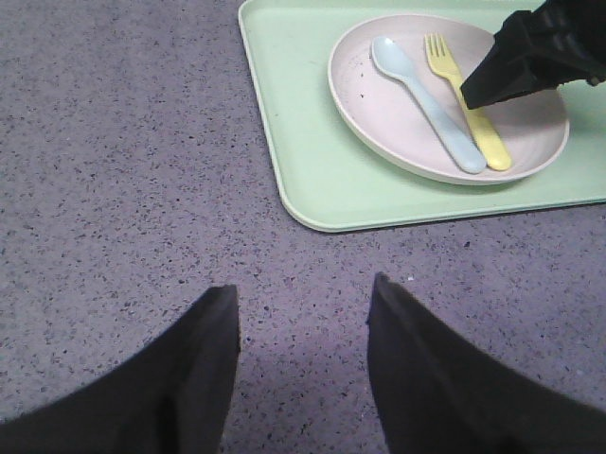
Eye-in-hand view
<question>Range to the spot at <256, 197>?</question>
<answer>The camera is 0.323 m from the spot at <256, 197>.</answer>
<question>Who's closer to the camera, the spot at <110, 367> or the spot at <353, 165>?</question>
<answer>The spot at <110, 367>, I think.</answer>
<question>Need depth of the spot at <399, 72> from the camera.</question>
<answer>The spot at <399, 72> sits about 0.408 m away.</answer>
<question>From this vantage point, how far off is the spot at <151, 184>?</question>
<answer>I'd estimate 0.316 m.</answer>
